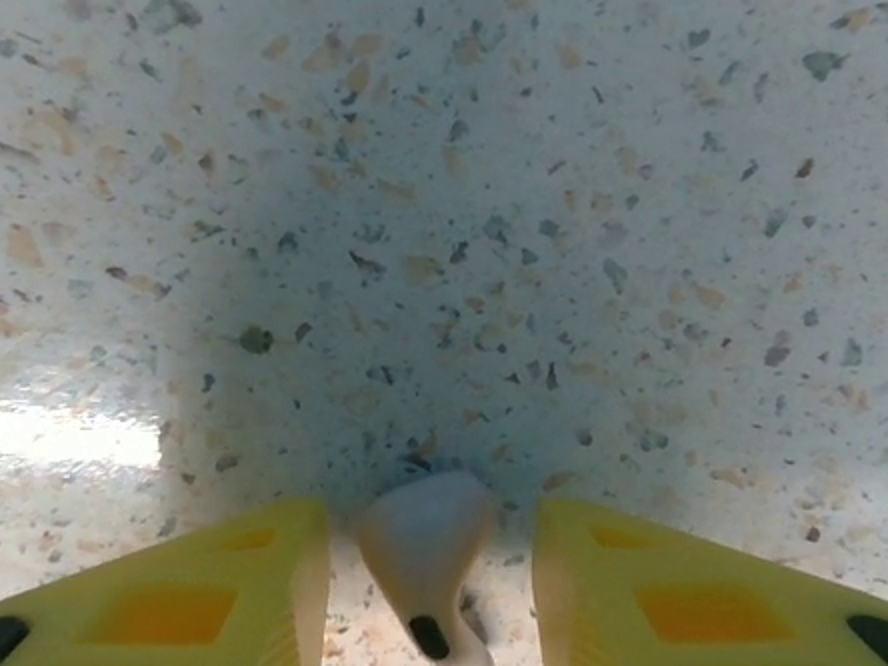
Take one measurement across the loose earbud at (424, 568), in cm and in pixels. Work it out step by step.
True size ≈ 2.0 cm
Endpoints: (422, 654), (428, 475)
Size in the image = sqrt((428 - 422)^2 + (654 - 475)^2) = 179 px
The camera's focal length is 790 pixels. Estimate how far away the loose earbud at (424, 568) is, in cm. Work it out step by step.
Depth = focal length * true size / size in the image = 790 * 2.0 / 179 = 8.8 cm
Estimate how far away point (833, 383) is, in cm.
9.7
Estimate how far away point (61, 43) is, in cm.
8.0
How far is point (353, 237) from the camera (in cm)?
8.8
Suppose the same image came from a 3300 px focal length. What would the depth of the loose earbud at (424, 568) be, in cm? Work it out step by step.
Depth = focal length * true size / size in the image = 3300 * 2.0 / 179 = 36.9 cm
